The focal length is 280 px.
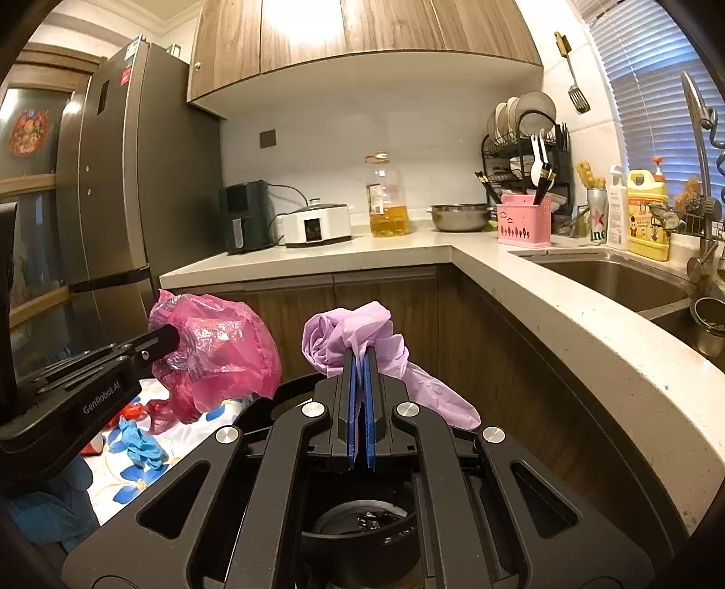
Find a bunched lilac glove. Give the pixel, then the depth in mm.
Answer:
[358,335], 123 mm

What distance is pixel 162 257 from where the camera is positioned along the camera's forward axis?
32.16 inches

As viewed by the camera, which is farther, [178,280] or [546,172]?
[178,280]

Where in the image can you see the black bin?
[358, 530]

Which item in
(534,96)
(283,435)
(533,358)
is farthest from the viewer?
(534,96)

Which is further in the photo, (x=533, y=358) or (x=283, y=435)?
(x=533, y=358)

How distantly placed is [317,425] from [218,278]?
833mm

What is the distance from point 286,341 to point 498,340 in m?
0.619

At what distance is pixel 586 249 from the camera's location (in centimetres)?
54.7

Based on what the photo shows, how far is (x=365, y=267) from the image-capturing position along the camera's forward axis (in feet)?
2.432

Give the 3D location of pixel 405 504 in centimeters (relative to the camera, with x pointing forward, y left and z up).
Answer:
(36.9, -8.2, -37.9)

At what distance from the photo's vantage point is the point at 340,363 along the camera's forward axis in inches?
5.00

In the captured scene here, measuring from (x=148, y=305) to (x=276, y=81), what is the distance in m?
0.997

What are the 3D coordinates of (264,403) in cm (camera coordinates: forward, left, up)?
(28.6, 10.9, -13.2)

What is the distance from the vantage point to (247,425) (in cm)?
25.5

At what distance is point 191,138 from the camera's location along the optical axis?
0.926 m

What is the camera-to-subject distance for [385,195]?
1.012 meters

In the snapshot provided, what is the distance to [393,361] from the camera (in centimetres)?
12.6

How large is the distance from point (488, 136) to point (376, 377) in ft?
4.479
